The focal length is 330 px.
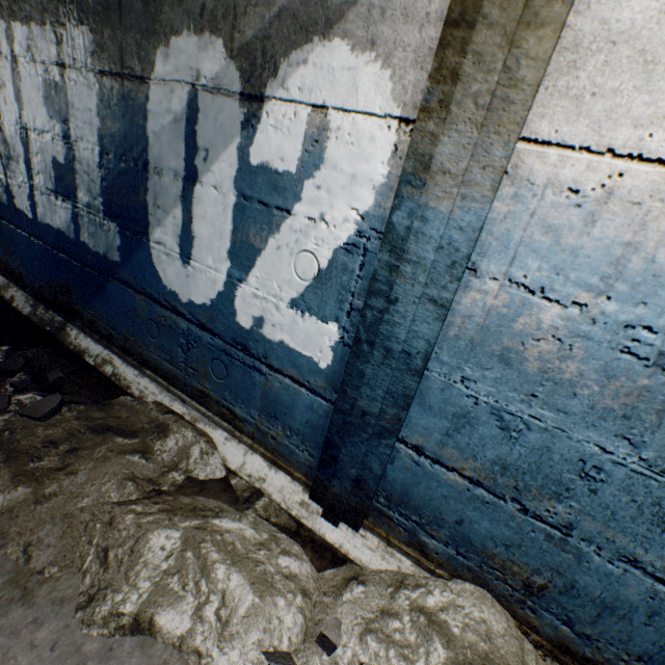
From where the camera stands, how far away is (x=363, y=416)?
3.94 ft

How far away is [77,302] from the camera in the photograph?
7.13 ft

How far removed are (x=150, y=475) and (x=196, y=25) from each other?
1.82 m

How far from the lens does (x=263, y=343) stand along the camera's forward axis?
1.44 metres

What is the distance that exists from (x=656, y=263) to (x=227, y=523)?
1.61m

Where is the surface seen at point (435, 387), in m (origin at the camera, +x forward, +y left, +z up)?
(1.10, -0.34, -0.18)

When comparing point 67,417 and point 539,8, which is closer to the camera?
point 539,8

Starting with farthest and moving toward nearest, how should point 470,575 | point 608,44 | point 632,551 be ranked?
point 470,575
point 632,551
point 608,44

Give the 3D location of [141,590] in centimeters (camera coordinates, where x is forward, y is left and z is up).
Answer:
(109, 63, -85)

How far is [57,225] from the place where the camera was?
2.04 metres

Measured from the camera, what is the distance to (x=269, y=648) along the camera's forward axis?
1.03m

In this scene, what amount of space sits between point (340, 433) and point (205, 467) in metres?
0.76

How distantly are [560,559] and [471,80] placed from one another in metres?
1.39

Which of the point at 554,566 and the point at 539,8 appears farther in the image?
the point at 554,566

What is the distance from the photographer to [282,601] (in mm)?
1117

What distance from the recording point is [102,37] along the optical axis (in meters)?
1.43

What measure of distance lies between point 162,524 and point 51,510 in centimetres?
44

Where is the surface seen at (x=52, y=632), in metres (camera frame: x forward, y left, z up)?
(1.01, 0.85, -0.91)

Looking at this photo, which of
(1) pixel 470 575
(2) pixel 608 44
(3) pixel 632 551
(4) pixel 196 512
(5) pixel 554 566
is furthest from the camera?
(4) pixel 196 512

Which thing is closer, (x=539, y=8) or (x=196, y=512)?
(x=539, y=8)

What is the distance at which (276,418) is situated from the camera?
1518 mm

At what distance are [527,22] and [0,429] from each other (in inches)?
92.2

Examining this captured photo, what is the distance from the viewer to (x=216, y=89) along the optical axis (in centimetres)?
122
